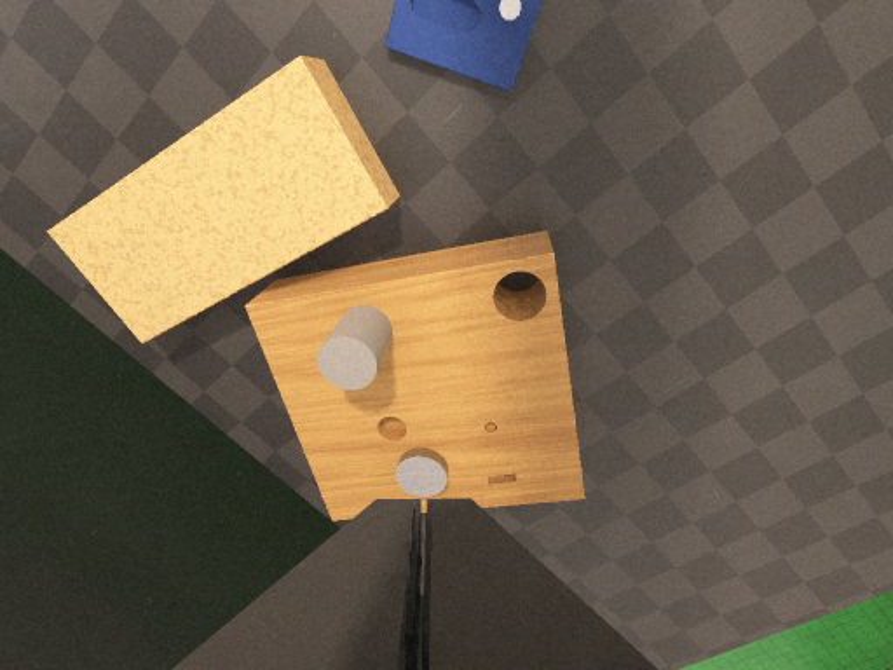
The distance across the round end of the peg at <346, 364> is 3 cm.
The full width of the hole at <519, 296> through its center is 3 cm.
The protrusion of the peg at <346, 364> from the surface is 4 cm.
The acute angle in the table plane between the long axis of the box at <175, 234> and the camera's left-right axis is 29 deg.
